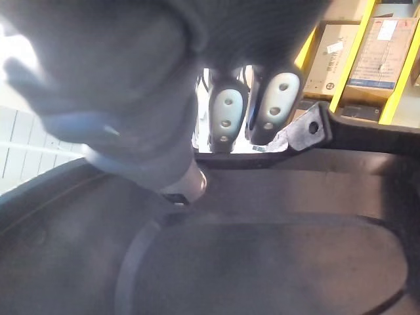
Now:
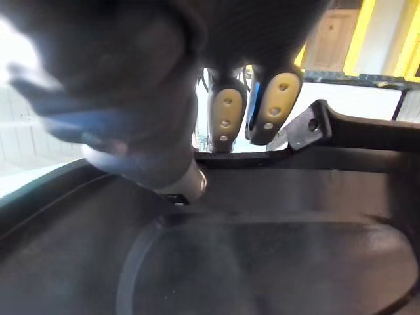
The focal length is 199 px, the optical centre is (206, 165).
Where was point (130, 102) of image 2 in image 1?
on the gripper
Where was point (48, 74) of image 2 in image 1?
on the gripper
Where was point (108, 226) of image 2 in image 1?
moved
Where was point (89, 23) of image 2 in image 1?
on the gripper
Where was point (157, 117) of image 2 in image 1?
on the gripper
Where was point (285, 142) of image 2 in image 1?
moved
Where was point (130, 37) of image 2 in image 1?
on the gripper
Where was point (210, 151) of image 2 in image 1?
on the gripper
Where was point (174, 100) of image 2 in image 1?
on the gripper
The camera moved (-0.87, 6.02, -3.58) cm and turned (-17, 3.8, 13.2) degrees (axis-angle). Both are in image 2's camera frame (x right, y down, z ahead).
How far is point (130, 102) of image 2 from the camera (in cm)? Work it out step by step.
Same point in image 1: it moves with the camera, so can't triangulate
Estimated depth ≈ 4.4 cm
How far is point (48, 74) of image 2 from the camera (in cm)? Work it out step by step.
Same point in image 1: it moves with the camera, so can't triangulate
Estimated depth ≈ 3.7 cm
